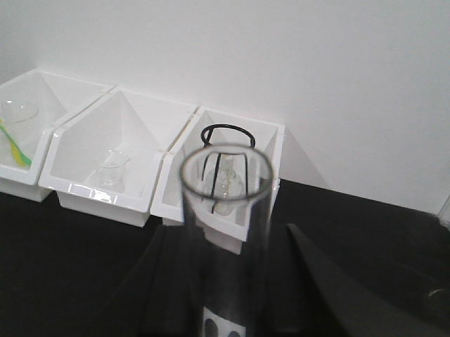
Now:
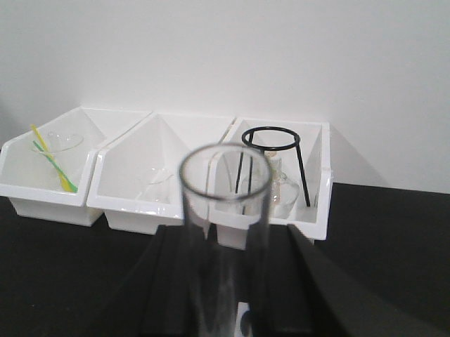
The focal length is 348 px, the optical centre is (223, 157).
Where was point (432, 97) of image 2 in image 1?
[378, 116]
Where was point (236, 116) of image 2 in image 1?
[198, 105]
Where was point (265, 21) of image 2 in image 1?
[238, 19]
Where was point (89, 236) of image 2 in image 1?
[41, 213]
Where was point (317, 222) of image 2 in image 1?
hidden
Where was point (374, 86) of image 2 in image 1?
[329, 99]
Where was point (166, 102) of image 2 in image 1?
[129, 80]
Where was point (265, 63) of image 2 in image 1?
[233, 60]
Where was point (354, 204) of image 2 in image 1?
[295, 203]
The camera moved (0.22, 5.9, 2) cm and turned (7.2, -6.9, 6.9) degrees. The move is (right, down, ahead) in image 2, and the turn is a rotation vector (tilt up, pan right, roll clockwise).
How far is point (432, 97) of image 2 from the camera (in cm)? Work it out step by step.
Same point in image 1: (378, 116)
Lens distortion: small
Without the rotation = (378, 116) rotated by (-7.2, 6.9, -6.9) degrees = (425, 137)
Shift in y = 137 − 97 = 40 px
Pixels from centre = 137 − 157 = -20 px
Depth = (focal length × move down − pixels from centre × move ahead) ÷ shift = (348 × 5.9 − (-20) × 2) ÷ 40 = (2053.2 − (-40)) ÷ 40 = 2093.2 ÷ 40 = 52.3 cm
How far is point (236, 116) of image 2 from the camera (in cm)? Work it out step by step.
Same point in image 1: (198, 105)
Lens distortion: small
Without the rotation = (198, 105) rotated by (-7.2, 6.9, -6.9) degrees = (237, 150)
Shift in y = 150 − 116 = 34 px
Pixels from centre = 150 − 157 = -7 px
Depth = (focal length × move down − pixels from centre × move ahead) ÷ shift = (348 × 5.9 − (-7) × 2) ÷ 34 = (2053.2 − (-14)) ÷ 34 = 2067.2 ÷ 34 = 60.8 cm
